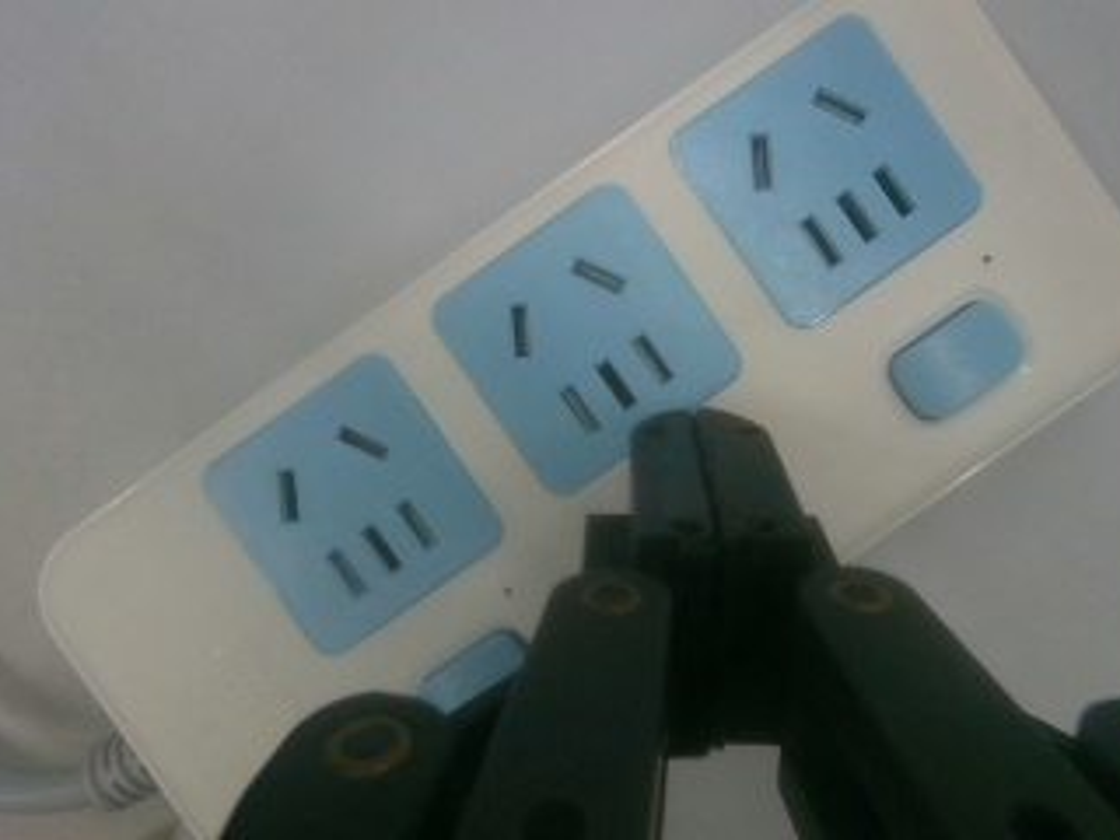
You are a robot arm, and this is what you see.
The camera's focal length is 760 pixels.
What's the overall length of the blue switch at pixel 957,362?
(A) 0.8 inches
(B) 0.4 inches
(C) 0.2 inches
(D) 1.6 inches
A
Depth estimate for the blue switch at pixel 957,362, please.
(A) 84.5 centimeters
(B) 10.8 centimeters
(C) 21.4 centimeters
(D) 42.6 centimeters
B
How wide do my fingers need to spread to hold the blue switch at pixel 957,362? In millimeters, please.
12 millimeters
